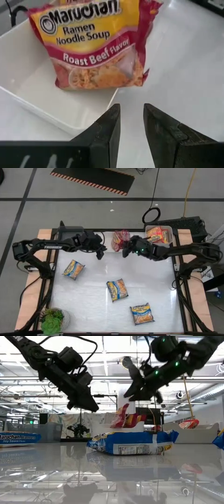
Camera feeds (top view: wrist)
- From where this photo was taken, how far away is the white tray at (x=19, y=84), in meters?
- 0.216 m or so.
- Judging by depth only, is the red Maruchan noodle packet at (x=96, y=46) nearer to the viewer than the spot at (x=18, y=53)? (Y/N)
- Y.
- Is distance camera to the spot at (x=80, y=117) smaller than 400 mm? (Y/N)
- Y.
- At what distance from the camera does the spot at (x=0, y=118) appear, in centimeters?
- 19.3 cm from the camera.
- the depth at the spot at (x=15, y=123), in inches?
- It's roughly 7.6 in from the lens.
